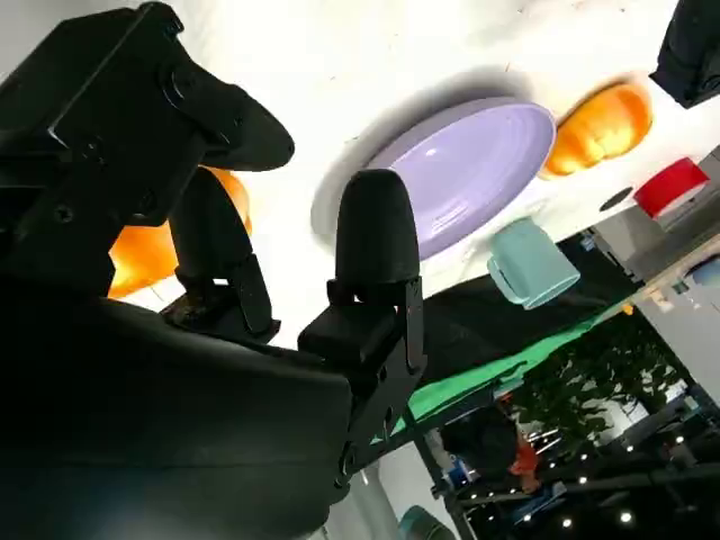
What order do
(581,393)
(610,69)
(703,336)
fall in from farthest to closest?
1. (581,393)
2. (703,336)
3. (610,69)

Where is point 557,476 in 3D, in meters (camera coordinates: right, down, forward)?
(1.661, 1.706, 3.684)

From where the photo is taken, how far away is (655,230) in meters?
1.722

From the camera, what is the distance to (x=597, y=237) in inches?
47.75

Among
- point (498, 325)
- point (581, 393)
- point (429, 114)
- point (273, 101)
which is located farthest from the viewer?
point (581, 393)

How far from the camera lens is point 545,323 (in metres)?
1.018

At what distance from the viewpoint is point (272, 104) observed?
0.216m

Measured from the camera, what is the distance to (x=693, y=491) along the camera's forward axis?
10.993ft

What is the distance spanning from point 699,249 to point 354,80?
72.83 inches

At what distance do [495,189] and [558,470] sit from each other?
403.1 centimetres

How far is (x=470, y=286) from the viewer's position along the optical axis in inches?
40.81

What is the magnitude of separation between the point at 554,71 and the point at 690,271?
211.8cm

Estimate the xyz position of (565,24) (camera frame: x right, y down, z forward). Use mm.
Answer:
(127, -156, 271)

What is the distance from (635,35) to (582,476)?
4126mm

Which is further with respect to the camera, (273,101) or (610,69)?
(610,69)

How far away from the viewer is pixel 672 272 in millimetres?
1708

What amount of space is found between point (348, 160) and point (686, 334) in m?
2.477

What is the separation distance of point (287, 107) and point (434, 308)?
818 millimetres

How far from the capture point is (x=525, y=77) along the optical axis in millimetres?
299

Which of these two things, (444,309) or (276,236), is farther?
(444,309)

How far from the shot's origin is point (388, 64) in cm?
23.1

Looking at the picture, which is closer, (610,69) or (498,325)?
(610,69)

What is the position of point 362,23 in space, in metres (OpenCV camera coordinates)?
(0.001, -0.116, 0.202)
